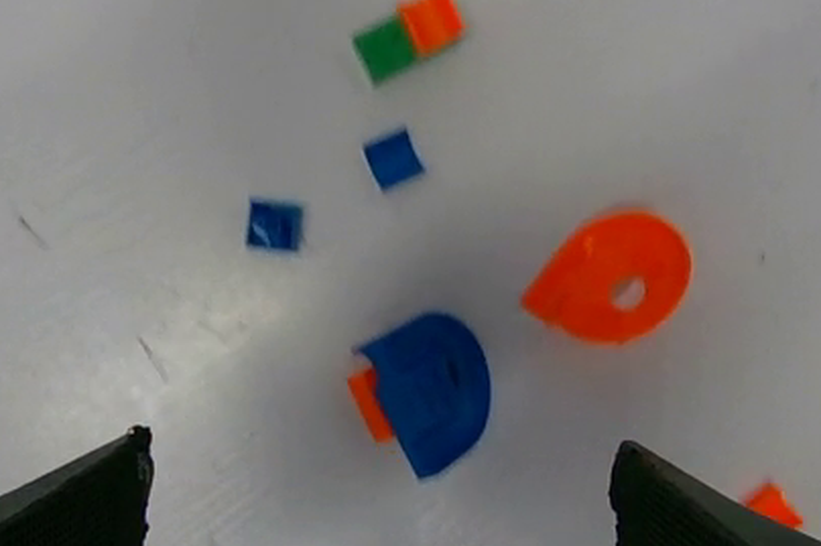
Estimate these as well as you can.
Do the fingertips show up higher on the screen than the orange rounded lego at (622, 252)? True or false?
False.
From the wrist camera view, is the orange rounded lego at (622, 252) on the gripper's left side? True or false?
false
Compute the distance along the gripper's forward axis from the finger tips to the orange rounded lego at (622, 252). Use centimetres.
That'd be 11.5 centimetres.
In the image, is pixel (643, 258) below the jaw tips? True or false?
False.
